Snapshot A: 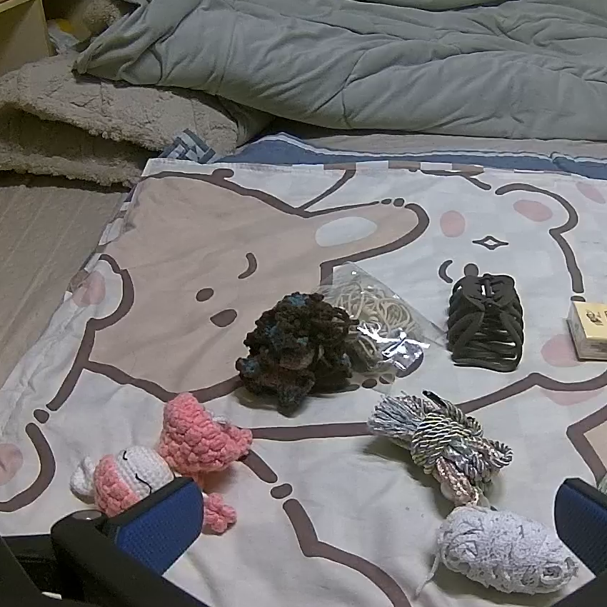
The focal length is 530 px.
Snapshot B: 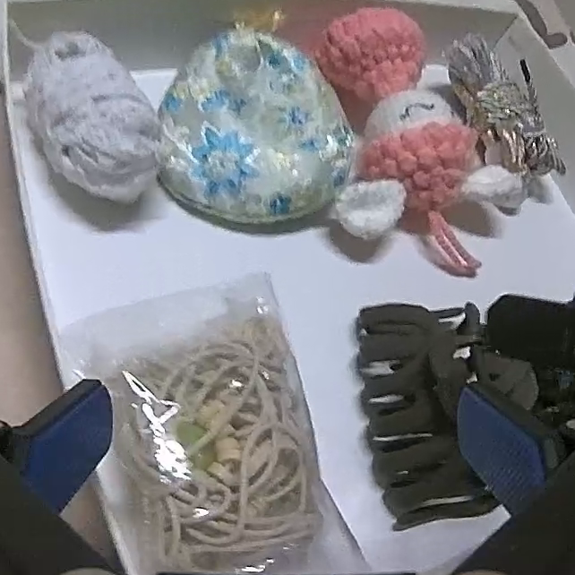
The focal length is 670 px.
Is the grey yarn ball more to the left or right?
Left.
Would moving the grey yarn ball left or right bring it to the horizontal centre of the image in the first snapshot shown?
Left.
